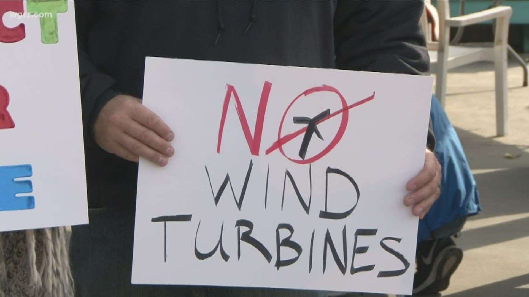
* **depth at the blue jacket:** 335 cm.
* **range to the white protest sign @ column 282, row 178:** 213 cm.
* **the sneaker distance from lens:** 346 cm.
* **the jeans vs the spot at pixel column 15, row 90 farther:** The jeans.
* **the spot at pixel column 234, row 246 distance to camera:** 212 cm.
* **estimated 3D distance, the jeans @ column 116, row 263 to the blue jacket @ column 451, row 178:** 137 cm.
